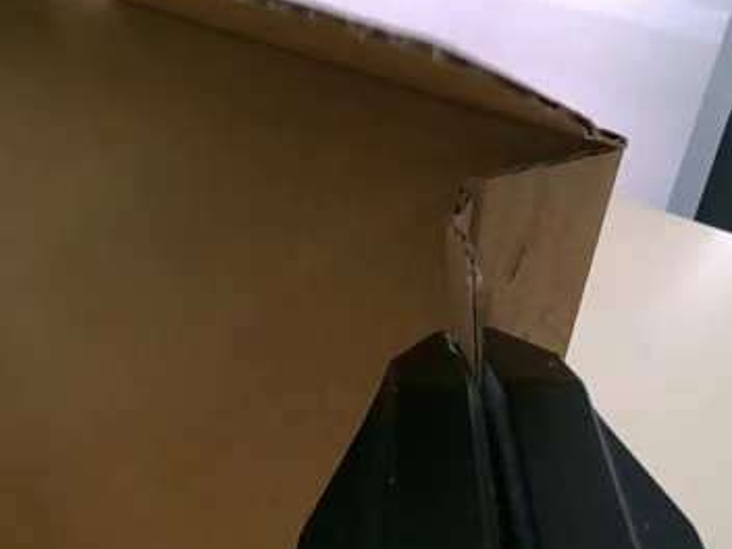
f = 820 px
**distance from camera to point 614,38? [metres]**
0.687 metres

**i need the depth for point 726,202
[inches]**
26.5 inches

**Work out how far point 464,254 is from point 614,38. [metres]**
0.665 metres

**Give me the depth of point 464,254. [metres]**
0.086 metres

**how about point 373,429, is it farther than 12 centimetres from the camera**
Nope

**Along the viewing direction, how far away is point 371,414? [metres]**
0.076 metres

